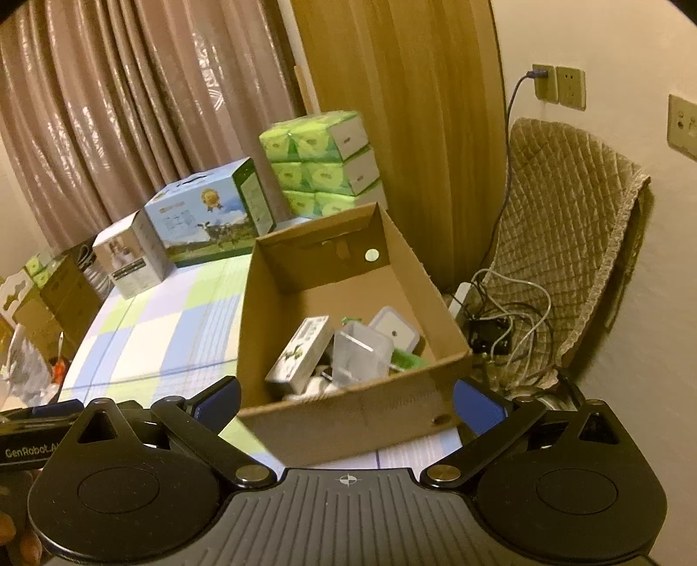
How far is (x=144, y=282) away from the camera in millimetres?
744

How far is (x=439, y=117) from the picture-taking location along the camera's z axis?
719 millimetres

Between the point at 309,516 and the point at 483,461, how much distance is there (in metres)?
0.039

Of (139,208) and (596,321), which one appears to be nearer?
(596,321)

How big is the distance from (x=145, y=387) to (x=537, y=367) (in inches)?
34.44

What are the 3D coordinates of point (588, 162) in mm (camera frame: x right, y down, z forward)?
(452, -262, 449)

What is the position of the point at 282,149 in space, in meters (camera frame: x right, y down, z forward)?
(-0.153, -0.352, 0.690)

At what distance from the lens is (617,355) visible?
0.557 m

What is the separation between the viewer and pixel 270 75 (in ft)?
3.994

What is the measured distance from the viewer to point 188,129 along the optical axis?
4.218ft

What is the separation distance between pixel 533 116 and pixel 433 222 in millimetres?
428

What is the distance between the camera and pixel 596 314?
0.583 metres

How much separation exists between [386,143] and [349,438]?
27.36 inches

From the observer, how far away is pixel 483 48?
0.598 meters

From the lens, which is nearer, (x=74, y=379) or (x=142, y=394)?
(x=142, y=394)

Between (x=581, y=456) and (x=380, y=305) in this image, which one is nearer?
(x=581, y=456)

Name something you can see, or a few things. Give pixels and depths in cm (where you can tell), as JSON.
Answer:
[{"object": "small printed carton", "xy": [301, 353], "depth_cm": 38.9}, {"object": "padded chair", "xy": [566, 226], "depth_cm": 56.6}, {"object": "lidded white case", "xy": [394, 330]}, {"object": "cardboard box", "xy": [349, 418], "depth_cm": 28.6}, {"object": "clear plastic container", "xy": [360, 357]}]

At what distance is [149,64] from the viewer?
1028mm
